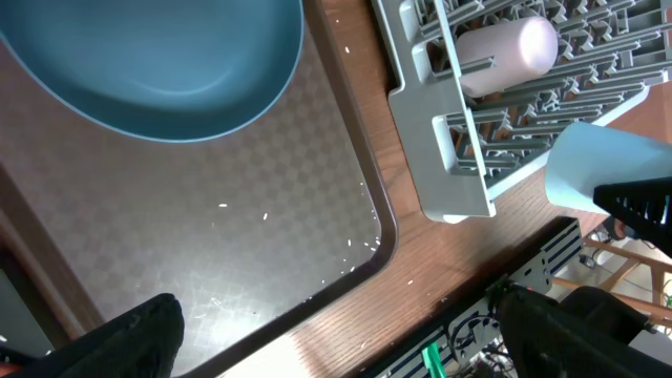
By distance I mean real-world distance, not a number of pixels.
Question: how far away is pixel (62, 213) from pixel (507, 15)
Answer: 52.6 cm

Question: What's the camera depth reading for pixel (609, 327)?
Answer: 34.4 cm

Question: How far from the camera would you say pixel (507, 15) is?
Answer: 43.6 cm

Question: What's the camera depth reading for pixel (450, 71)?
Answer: 30.6 cm

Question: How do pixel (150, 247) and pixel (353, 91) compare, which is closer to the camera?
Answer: Pixel (150, 247)

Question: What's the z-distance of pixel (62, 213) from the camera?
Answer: 26.2 cm

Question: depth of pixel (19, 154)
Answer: 24.9 cm

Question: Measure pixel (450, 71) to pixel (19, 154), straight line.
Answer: 35.0 cm

